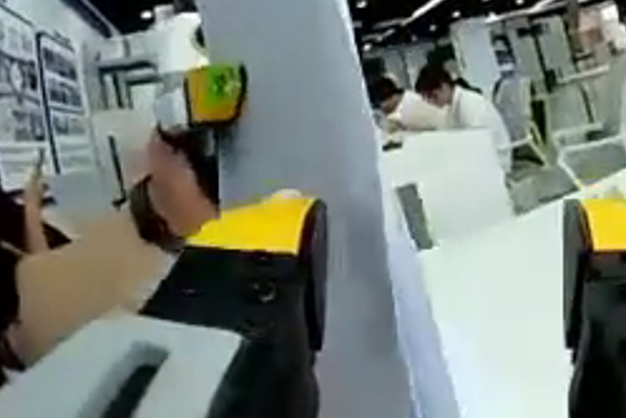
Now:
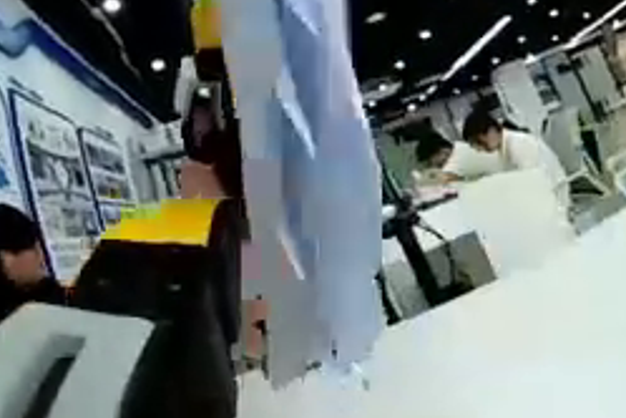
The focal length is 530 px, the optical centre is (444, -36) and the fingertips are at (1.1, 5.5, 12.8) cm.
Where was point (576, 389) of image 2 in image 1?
[502, 378]
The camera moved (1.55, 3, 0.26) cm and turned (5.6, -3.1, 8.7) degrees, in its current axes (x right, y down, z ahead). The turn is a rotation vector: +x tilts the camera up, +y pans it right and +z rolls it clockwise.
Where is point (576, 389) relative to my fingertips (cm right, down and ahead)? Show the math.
In image 1: (502, 378)
Lens distortion: too large to triangulate
Depth by eye ≈ 25.6 cm
Right of the camera ≈ 8.7 cm
Down from the camera ≈ 27.8 cm
From the fingertips = (right, down, depth) − fingertips = (8.7, 27.8, 25.6) − (1.1, 5.5, 12.8) = (7.6, 22.3, 12.8) cm
Would the fingertips close on that exact spot? no
